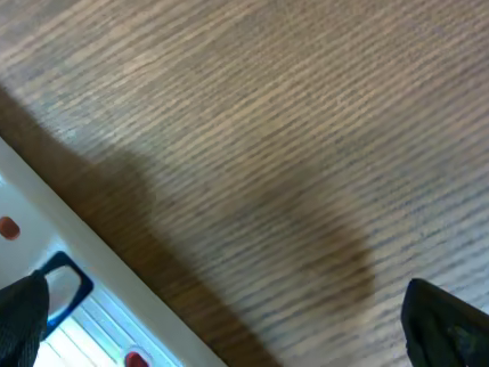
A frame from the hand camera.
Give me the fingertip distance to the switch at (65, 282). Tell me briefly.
About 4.6 cm from the switch at (65, 282).

